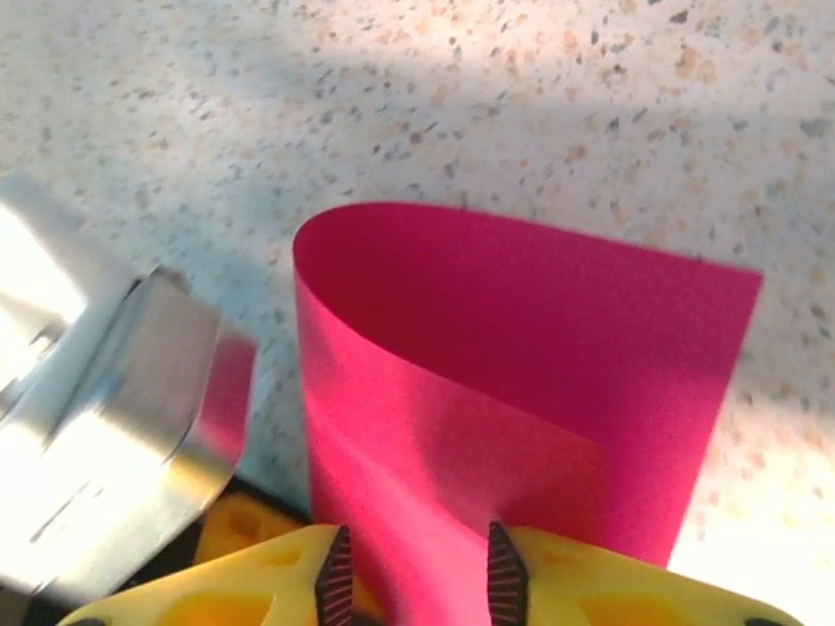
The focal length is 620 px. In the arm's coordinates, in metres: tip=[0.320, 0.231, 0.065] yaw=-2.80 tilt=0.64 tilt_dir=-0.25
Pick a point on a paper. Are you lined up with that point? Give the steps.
Paper: at (534, 338)
Going straight down, the gripper lands at: (552, 449)
Offset right in the picture ≈ -0.002 m
Offset up in the picture ≈ 0.026 m
Picture right, in the arm's axes = (cos(yaw), sin(yaw)) = (cos(-2.80), sin(-2.80)) = (-0.942, -0.335)
Picture up, in the arm's axes = (-sin(yaw), cos(yaw)) = (0.335, -0.942)
Move = offset right · picture right + offset up · picture up = -0.002 · (-0.942, -0.335) + 0.026 · (0.335, -0.942) = (0.011, -0.024) m
Target = tip + move = (0.320, 0.231) + (0.011, -0.024) = (0.331, 0.207) m
Length of the move = √(0.011² + (-0.024)²) = 0.026 m
Lined up (within 0.02 m)? 0.026 ≥ 0.02, so no
